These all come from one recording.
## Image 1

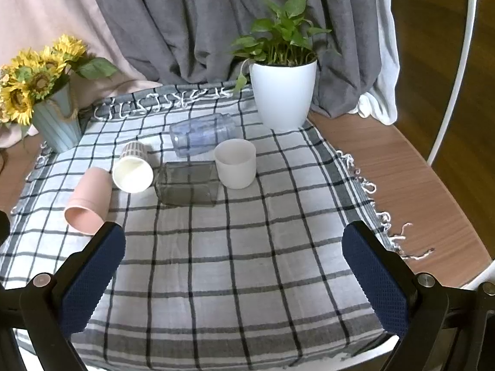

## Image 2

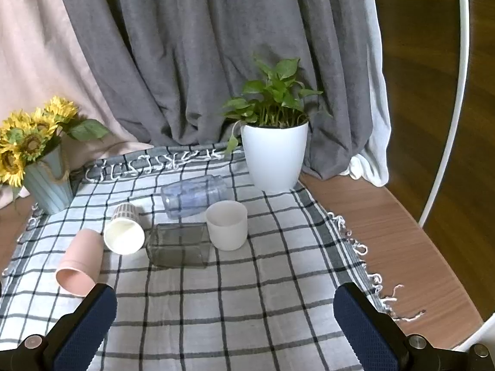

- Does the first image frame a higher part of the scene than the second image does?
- no
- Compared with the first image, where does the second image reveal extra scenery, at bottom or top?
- top
